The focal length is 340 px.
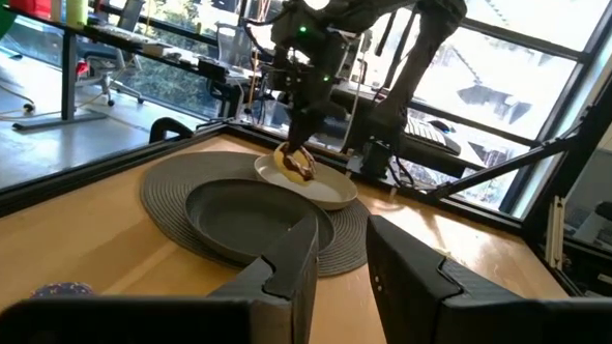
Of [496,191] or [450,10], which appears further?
[496,191]

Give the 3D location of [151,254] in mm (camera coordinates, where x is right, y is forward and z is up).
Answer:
(-161, 351, -86)

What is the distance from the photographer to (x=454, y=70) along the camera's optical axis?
3.10m

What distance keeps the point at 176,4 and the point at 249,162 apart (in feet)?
11.07

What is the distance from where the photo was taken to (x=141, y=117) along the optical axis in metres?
3.58

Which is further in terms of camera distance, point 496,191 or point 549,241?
point 496,191

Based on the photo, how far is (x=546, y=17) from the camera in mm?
2856

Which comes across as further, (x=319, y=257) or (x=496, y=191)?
(x=496, y=191)

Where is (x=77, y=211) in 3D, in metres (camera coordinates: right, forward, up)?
(-0.258, 0.380, -0.045)

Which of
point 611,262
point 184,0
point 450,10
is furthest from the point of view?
point 184,0

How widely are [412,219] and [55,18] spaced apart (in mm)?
2812

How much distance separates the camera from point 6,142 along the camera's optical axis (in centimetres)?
236.2

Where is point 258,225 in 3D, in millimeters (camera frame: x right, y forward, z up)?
(-64, 453, -72)

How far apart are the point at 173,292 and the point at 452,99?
3.34 meters

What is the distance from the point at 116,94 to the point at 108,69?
0.55 m

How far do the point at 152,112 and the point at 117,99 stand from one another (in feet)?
1.52

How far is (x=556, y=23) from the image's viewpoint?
112.46 inches

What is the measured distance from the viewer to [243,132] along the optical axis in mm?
818

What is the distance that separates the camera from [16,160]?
2.20 m

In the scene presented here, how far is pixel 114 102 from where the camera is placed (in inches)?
149.11

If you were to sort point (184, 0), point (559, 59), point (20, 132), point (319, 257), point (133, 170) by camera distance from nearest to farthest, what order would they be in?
point (319, 257) → point (133, 170) → point (20, 132) → point (559, 59) → point (184, 0)

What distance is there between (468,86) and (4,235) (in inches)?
135.96

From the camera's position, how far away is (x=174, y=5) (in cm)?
337.1
